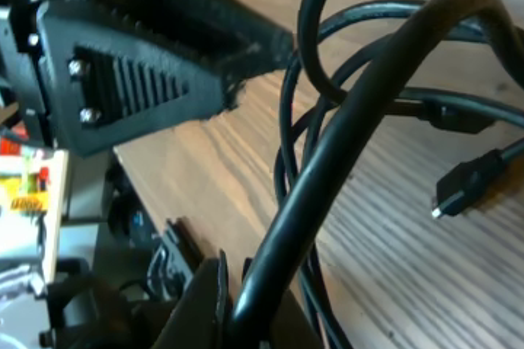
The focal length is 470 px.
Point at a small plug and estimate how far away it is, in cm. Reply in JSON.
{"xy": [465, 183], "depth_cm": 22.8}
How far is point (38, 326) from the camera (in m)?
0.351
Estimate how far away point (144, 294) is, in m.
0.522
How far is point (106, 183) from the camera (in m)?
2.248
